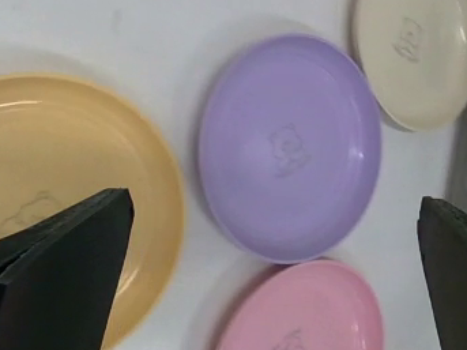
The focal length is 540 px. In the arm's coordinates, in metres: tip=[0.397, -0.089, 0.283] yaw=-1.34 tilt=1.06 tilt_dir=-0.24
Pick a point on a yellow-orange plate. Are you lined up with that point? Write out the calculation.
Yellow-orange plate: at (3, 153)
Where the gripper would land, going straight down: (38, 169)
Offset right in the picture ≈ -0.021 m
Offset up in the picture ≈ 0.011 m
Picture right, in the arm's axes = (cos(yaw), sin(yaw)) = (cos(-1.34), sin(-1.34)) = (0.229, -0.973)
Picture up, in the arm's axes = (-sin(yaw), cos(yaw)) = (0.973, 0.229)
Move = offset right * picture right + offset up * picture up = -0.021 * (0.229, -0.973) + 0.011 * (0.973, 0.229) = (0.006, 0.023) m
New position = tip + move = (0.397, -0.089) + (0.006, 0.023) = (0.403, -0.066) m
Distance to move = sqrt(0.006^2 + 0.023^2) = 0.024 m
Lined up (within 0.02 m)? 0.024 >= 0.02, so no
